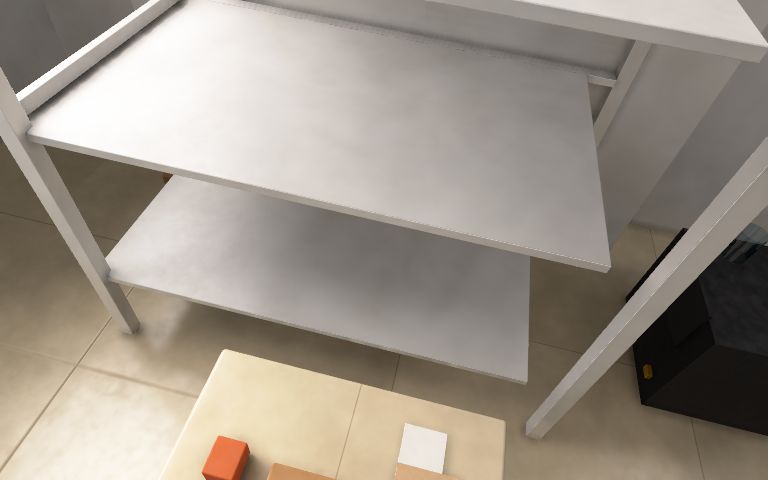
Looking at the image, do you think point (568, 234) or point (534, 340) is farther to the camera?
point (534, 340)

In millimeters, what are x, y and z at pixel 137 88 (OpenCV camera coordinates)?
(-725, -446, 1399)

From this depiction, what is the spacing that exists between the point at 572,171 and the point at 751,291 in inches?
38.82

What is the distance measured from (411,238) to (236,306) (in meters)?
0.726

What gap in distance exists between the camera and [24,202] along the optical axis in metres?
2.350

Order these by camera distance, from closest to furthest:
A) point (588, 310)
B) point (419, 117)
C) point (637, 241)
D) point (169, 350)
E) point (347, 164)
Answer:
1. point (347, 164)
2. point (419, 117)
3. point (169, 350)
4. point (588, 310)
5. point (637, 241)

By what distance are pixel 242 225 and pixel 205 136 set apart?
2.166 feet

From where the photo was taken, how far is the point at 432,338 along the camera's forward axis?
1.636 metres

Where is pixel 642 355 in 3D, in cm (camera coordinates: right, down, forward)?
(109.6, 49.0, 201.7)

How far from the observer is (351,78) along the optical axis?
1.546m

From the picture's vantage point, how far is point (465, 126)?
4.678ft

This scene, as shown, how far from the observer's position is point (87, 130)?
1.252 meters

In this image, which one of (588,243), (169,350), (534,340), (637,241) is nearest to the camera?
(588,243)

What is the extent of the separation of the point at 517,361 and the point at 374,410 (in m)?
0.764

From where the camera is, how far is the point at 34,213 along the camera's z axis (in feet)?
7.578

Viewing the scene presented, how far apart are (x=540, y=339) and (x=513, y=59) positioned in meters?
1.179

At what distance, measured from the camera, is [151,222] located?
1864mm

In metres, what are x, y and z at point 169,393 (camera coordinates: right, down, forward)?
(-0.809, 0.579, 1.793)

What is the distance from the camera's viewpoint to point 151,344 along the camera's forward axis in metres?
1.916

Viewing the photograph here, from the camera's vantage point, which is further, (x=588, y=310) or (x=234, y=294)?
(x=588, y=310)

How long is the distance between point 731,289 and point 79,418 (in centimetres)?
240.2

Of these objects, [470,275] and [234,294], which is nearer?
[234,294]

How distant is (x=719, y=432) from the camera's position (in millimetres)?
1893
